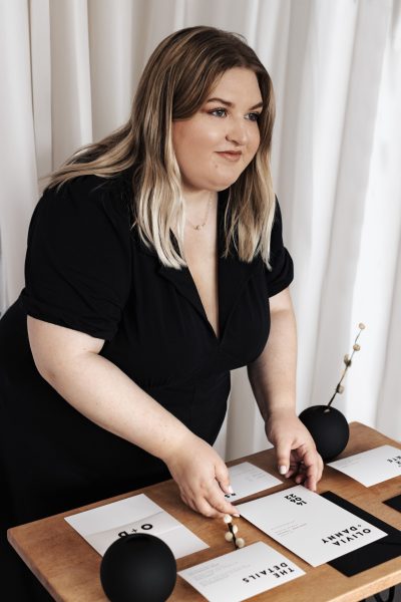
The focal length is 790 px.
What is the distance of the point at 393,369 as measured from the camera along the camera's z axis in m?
2.51

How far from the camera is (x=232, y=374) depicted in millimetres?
2260

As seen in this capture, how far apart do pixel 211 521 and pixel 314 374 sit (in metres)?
1.19

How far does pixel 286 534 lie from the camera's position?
123 cm

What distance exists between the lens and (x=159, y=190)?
53.1 inches

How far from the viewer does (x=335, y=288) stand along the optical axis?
2.32 m

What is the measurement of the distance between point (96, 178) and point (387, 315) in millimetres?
1420

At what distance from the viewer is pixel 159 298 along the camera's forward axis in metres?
1.36

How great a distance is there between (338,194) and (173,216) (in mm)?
994

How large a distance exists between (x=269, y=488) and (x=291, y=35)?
4.07 ft

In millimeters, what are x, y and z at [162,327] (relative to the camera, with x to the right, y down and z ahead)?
(-66, 46, 1371)

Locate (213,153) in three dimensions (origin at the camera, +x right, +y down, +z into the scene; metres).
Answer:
(0.02, -0.25, 1.35)

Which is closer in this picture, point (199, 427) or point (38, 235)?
point (38, 235)

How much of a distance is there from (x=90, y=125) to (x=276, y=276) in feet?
1.72

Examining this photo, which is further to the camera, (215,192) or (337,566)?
(215,192)

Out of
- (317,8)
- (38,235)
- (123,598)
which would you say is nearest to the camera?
(123,598)

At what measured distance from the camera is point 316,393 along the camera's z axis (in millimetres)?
2420

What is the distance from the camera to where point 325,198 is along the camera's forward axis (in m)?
2.24

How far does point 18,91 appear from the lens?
160 cm

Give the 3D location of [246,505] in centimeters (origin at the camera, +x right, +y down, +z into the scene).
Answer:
(8, 34, 132)

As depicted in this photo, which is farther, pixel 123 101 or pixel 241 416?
pixel 241 416

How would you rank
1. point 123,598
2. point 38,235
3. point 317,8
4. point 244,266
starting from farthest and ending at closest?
point 317,8 → point 244,266 → point 38,235 → point 123,598

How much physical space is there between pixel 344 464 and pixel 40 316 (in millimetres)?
636
